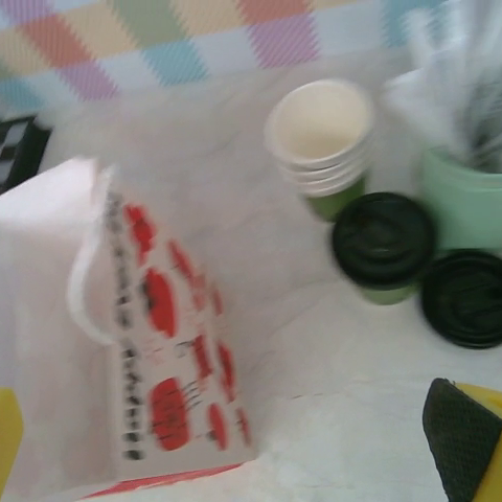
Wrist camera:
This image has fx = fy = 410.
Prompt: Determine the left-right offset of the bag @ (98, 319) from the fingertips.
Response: 2.9 inches left.

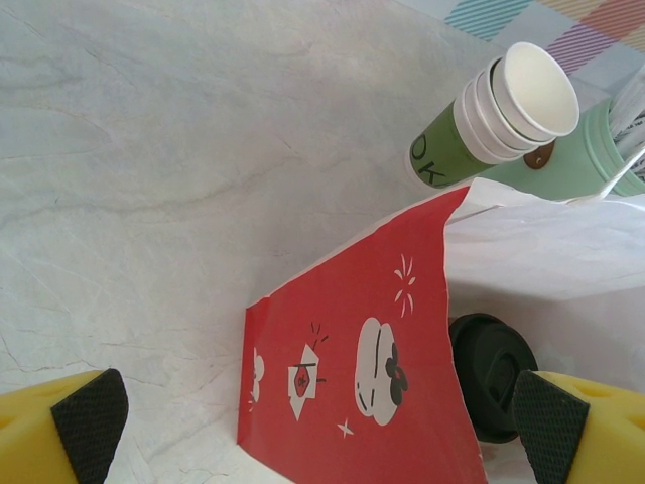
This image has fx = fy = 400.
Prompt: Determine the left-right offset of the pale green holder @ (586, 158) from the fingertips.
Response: 10.2 inches right.

